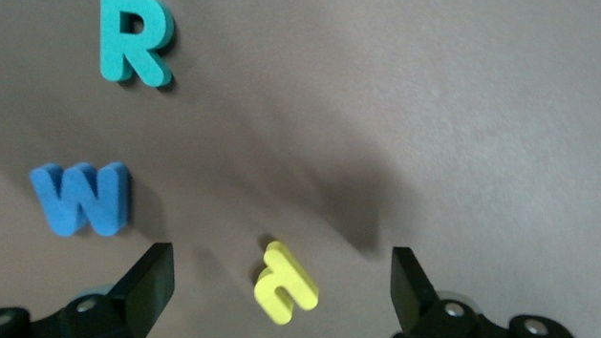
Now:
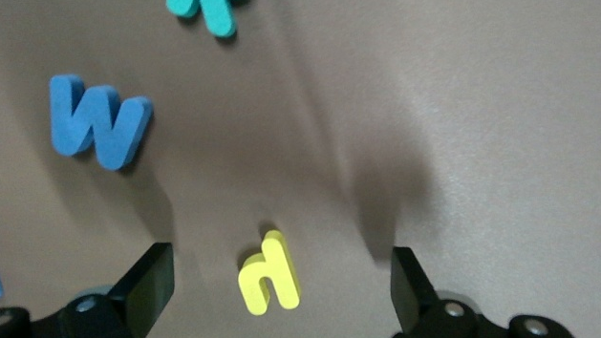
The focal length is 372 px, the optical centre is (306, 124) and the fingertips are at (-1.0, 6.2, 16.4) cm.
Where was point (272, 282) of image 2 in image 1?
[287, 290]
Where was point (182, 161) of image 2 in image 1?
[170, 206]
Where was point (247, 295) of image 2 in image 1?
[269, 307]
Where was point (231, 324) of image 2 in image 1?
[262, 336]
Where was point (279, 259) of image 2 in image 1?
[286, 267]
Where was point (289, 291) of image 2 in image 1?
[306, 296]
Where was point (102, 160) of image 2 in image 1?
[100, 230]
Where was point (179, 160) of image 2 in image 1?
[167, 206]
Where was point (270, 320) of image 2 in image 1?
[298, 326]
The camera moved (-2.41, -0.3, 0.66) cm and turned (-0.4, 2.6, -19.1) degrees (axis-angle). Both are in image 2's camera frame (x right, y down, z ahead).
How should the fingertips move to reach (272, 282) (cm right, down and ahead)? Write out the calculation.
In image 1: (287, 290)
Lens distortion: small
Without the rotation = (287, 290) rotated by (0.4, -2.6, 19.1) degrees = (217, 270)
Shift in x = 217 - 272 = -55 px
Pixels from centre = 217 - 306 = -89 px
Depth = (focal length * move right - pixels from centre * move ahead) / shift = (372 * (-2.41) - (-89) * 0.66) / (-55) = (-896.52 - (-58.74)) / (-55) = -837.78 / (-55) = 15.2 cm
Right of the camera = (x - centre x) * depth / focal length = (272 - 306) * 15.2 / 372 = -1.4 cm
Down from the camera = (y - centre y) * depth / focal length = (282 - 124) * 15.2 / 372 = 6.5 cm
Offset = (right, down, depth) - fingertips = (-1.4, 6.5, 15.2) - (-1.0, 6.2, 16.4) = (-0.4, 0.3, -1.2) cm
If I closed now, would that point be between the fingertips? yes
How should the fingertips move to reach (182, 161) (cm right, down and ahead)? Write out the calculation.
In image 1: (170, 206)
Lens distortion: small
Without the rotation = (170, 206) rotated by (0.4, -2.6, 19.1) degrees = (132, 152)
Shift in x = 132 - 182 = -50 px
Pixels from centre = 132 - 306 = -174 px
Depth = (focal length * move right - pixels from centre * move ahead) / shift = (372 * (-2.41) - (-174) * 0.66) / (-50) = (-896.52 - (-114.84)) / (-50) = -781.68 / (-50) = 15.6 cm
Right of the camera = (x - centre x) * depth / focal length = (182 - 306) * 15.6 / 372 = -5.2 cm
Down from the camera = (y - centre y) * depth / focal length = (161 - 124) * 15.6 / 372 = 1.6 cm
Offset = (right, down, depth) - fingertips = (-5.2, 1.6, 15.6) - (-1.0, 6.2, 16.4) = (-4.2, -4.6, -0.8) cm
If I closed now, would that point be between the fingertips? no
